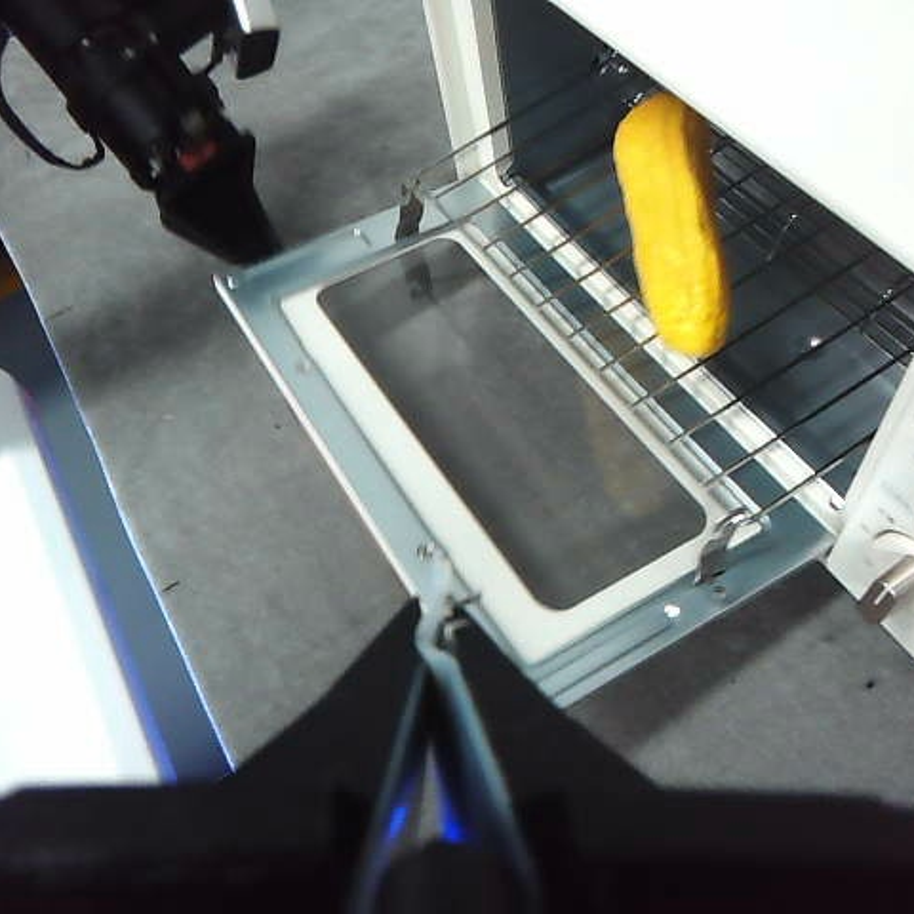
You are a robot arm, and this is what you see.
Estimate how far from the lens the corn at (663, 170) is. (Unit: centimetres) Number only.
36.5
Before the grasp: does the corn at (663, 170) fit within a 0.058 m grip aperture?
Yes
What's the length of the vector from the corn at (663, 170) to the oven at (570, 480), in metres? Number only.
0.156
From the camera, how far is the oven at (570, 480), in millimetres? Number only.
439
